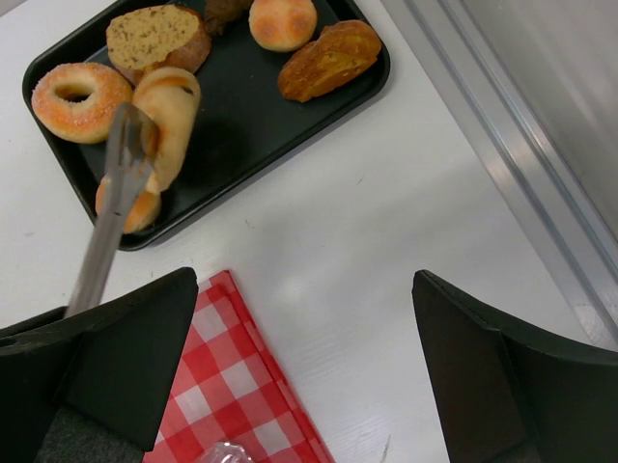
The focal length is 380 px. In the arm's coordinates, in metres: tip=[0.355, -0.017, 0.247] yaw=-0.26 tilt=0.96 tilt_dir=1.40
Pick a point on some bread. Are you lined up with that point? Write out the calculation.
Bread: at (153, 38)
Spot straight below the gripper: (344, 268)
Gap right in the picture ≈ -0.194 m
Gap up in the picture ≈ 0.237 m
Picture right, in the arm's axes = (cos(yaw), sin(yaw)) = (cos(-0.26), sin(-0.26)) = (0.966, -0.257)
Picture up, in the arm's axes = (-sin(yaw), cos(yaw)) = (0.257, 0.966)
Move = gap right × picture right + gap up × picture up = -0.194 × (0.966, -0.257) + 0.237 × (0.257, 0.966) = (-0.126, 0.279) m
Goal = tip + move = (0.355, -0.017) + (-0.126, 0.279) = (0.229, 0.262) m
Length of the move = √((-0.126)² + 0.279²) = 0.306 m
Lined up (within 0.02 m)? 0.306 ≥ 0.02, so no
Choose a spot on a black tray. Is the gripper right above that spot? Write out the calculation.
Black tray: at (247, 125)
Spot straight below the gripper: (344, 268)
Gap right in the picture ≈ -0.100 m
Gap up in the picture ≈ 0.147 m
Picture right, in the arm's axes = (cos(yaw), sin(yaw)) = (cos(-0.26), sin(-0.26)) = (0.966, -0.257)
Picture up, in the arm's axes = (-sin(yaw), cos(yaw)) = (0.257, 0.966)
Move = gap right × picture right + gap up × picture up = -0.100 × (0.966, -0.257) + 0.147 × (0.257, 0.966) = (-0.059, 0.168) m
Goal = tip + move = (0.355, -0.017) + (-0.059, 0.168) = (0.296, 0.151) m
Length of the move = √((-0.059)² + 0.168²) = 0.178 m
Lined up (within 0.02 m)? 0.178 ≥ 0.02, so no
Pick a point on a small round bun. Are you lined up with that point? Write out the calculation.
Small round bun: at (282, 24)
Spot straight below the gripper: (344, 268)
Gap right in the picture ≈ -0.055 m
Gap up in the picture ≈ 0.233 m
Picture right, in the arm's axes = (cos(yaw), sin(yaw)) = (cos(-0.26), sin(-0.26)) = (0.966, -0.257)
Picture up, in the arm's axes = (-sin(yaw), cos(yaw)) = (0.257, 0.966)
Move = gap right × picture right + gap up × picture up = -0.055 × (0.966, -0.257) + 0.233 × (0.257, 0.966) = (0.007, 0.239) m
Goal = tip + move = (0.355, -0.017) + (0.007, 0.239) = (0.362, 0.222) m
Length of the move = √(0.007² + 0.239²) = 0.239 m
Lined up (within 0.02 m)? 0.239 ≥ 0.02, so no
